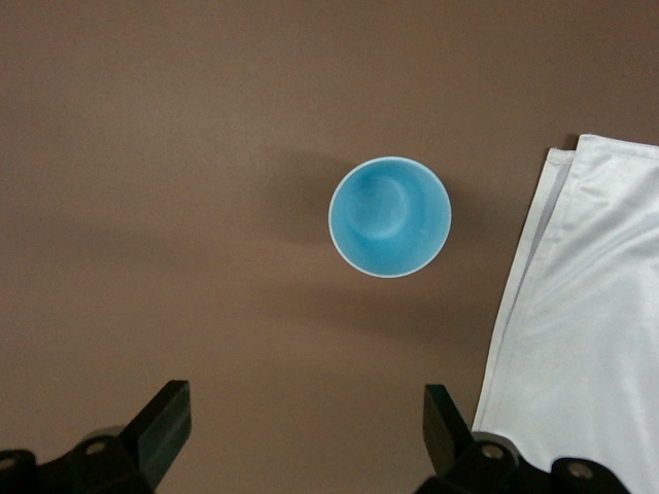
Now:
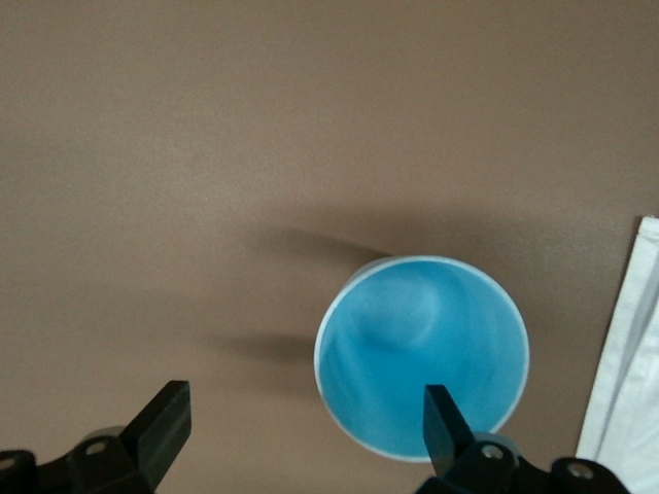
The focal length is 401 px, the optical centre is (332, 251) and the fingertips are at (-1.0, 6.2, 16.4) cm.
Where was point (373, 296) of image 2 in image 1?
[364, 198]
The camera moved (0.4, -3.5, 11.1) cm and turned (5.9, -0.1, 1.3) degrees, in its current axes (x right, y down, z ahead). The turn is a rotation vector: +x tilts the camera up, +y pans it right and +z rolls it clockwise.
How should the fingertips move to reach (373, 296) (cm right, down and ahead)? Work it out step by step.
Match in image 1: (364, 198)
Lens distortion: small
Without the rotation = (364, 198) rotated by (-5.9, 0.1, -1.3) degrees = (364, 239)
Disparity in y = 239 - 296 = -57 px
Pixels from centre = 239 - 251 = -12 px
Depth = (focal length * move down - pixels from centre * move ahead) / disparity = (401 * (-3.5) - (-12) * 11.1) / (-57) = (-1403.5 - (-133.2)) / (-57) = -1270.3 / (-57) = 22.3 cm
Right of the camera = (x - centre x) * depth / focal length = (373 - 332) * 22.3 / 401 = 2.3 cm
Down from the camera = (y - centre y) * depth / focal length = (296 - 251) * 22.3 / 401 = 2.5 cm
From the fingertips = (right, down, depth) - fingertips = (2.3, 2.5, 22.3) - (-1.0, 6.2, 16.4) = (3.3, -3.7, 5.9) cm
Between the fingers? no
